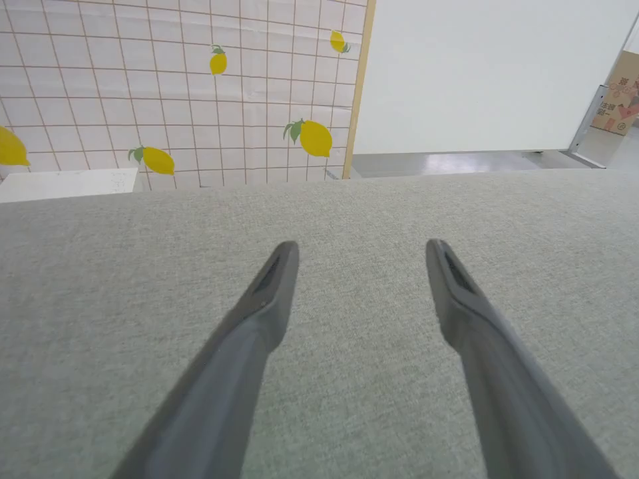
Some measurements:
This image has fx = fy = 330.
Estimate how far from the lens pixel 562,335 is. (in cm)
15.2 cm
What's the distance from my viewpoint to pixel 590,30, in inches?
38.9 in
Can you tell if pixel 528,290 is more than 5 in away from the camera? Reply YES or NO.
YES
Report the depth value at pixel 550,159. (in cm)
136.3 cm
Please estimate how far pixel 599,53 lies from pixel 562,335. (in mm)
1478 mm
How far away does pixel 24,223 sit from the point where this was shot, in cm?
19.5 cm
